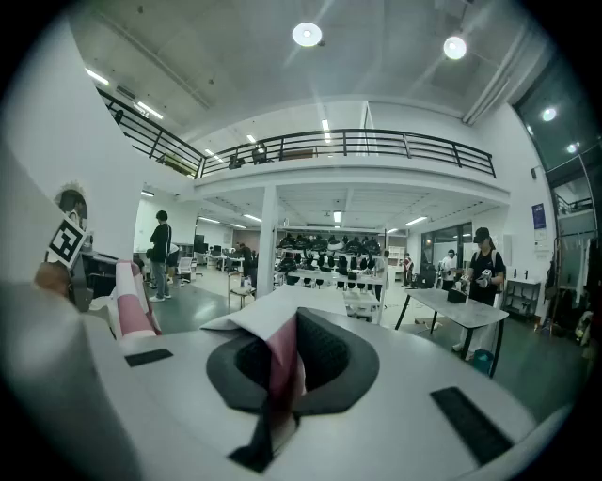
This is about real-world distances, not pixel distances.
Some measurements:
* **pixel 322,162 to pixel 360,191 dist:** 1.33 m
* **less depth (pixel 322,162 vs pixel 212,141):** pixel 322,162
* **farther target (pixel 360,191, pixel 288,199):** pixel 288,199
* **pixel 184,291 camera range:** 2.67 m
